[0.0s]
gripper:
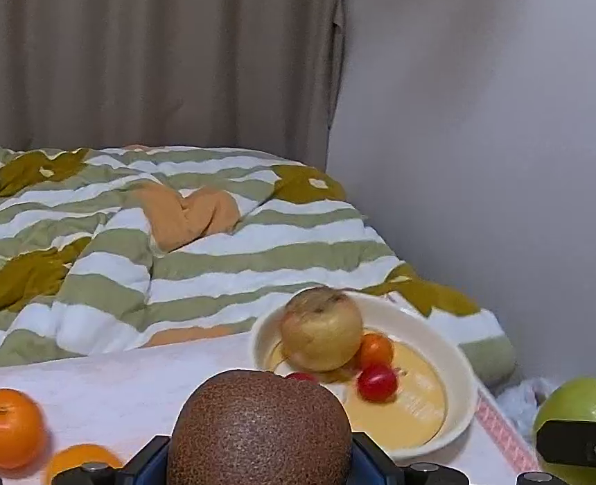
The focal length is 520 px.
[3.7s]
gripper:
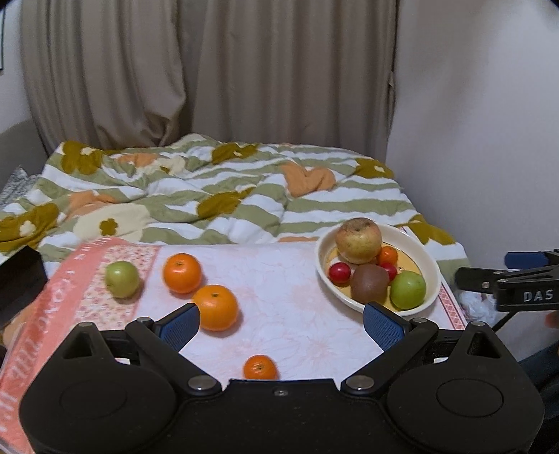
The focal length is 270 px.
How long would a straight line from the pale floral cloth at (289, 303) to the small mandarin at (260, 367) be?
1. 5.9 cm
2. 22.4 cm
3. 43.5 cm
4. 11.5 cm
4
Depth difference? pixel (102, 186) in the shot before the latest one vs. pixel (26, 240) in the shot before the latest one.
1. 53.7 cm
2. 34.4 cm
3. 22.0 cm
3
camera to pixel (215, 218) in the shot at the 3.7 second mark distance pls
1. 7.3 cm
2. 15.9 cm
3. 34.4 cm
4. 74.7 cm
4
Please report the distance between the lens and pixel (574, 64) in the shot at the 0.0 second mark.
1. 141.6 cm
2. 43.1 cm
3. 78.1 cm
3
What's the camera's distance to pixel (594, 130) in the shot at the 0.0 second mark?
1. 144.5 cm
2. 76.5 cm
2
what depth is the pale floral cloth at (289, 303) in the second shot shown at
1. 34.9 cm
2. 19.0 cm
1
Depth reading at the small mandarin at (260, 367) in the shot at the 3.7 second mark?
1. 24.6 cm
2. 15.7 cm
1
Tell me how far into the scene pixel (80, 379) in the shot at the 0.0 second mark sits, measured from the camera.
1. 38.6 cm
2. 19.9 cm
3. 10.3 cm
1
